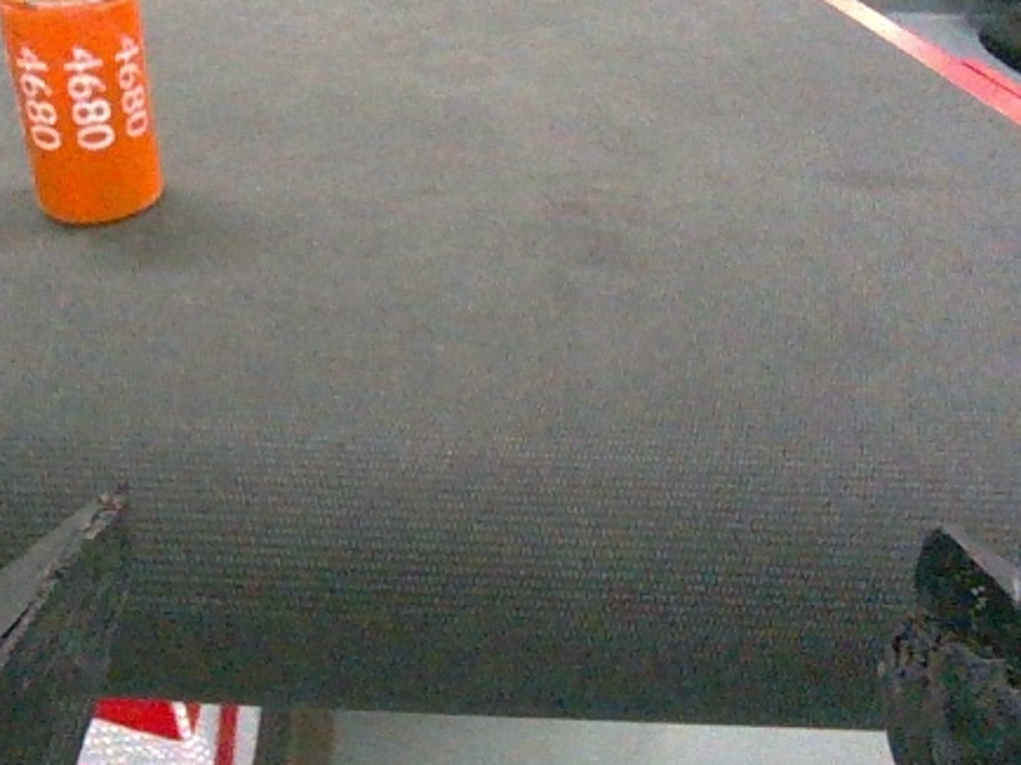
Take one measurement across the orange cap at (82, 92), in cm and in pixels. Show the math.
Real span: about 4.4 cm
Edge pixels: (18, 102), (149, 83)
Span in the image = sqrt((149 - 18)^2 + (102 - 83)^2) = 132 px
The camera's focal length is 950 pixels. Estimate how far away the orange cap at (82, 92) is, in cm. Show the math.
Distance = focal length * real span / span in the image = 950 * 4.4 / 132 = 31.7 cm
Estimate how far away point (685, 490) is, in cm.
24.3
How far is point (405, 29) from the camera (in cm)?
59.9
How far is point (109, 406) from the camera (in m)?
0.258
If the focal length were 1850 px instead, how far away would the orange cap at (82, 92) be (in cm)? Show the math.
Distance = focal length * real span / span in the image = 1850 * 4.4 / 132 = 61.7 cm
